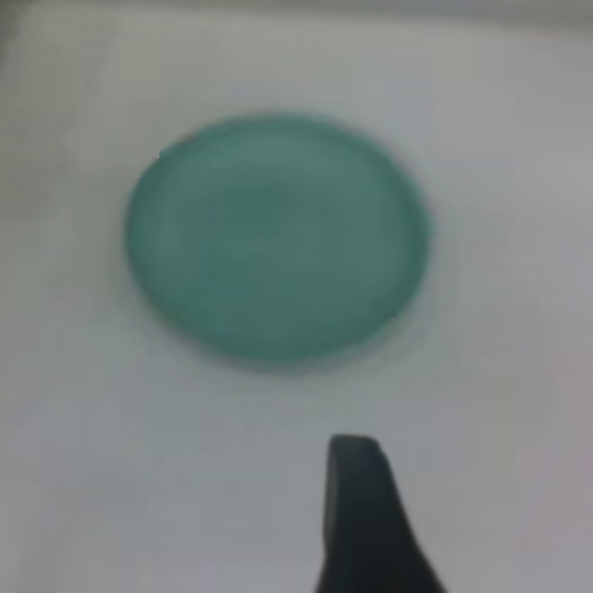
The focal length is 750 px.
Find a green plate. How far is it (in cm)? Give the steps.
Pixel: (277, 240)
Opposite edges: (126, 237), (429, 237)
Span in pixels = 429 - 126 = 303 px
Actual span ≈ 20.7 cm
Distance = focal length · actual span / span in pixels = 750 · 20.7 / 303 = 51.2 cm
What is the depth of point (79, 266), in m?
0.536
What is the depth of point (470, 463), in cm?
43.6
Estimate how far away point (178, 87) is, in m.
0.618
